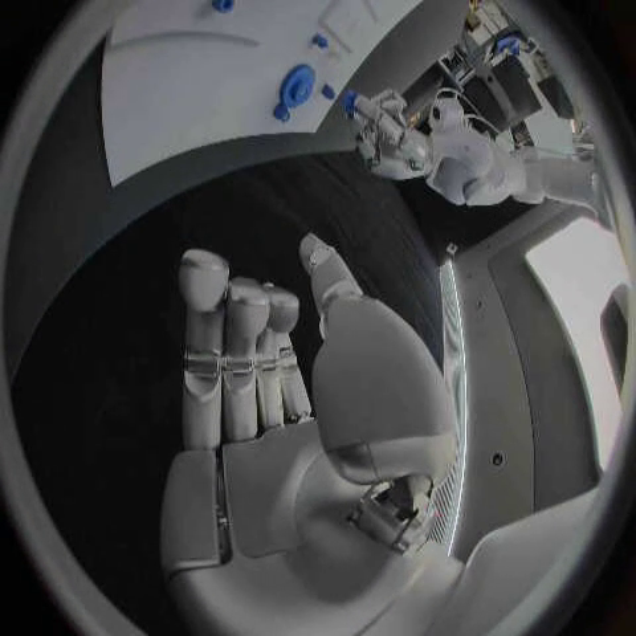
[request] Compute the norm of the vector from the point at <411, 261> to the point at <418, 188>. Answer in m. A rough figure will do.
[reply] 1.2
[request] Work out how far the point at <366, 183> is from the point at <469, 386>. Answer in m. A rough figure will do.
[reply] 1.8
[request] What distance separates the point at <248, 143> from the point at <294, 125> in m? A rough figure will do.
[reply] 0.1
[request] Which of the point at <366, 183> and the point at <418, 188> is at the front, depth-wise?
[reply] point at <366, 183>
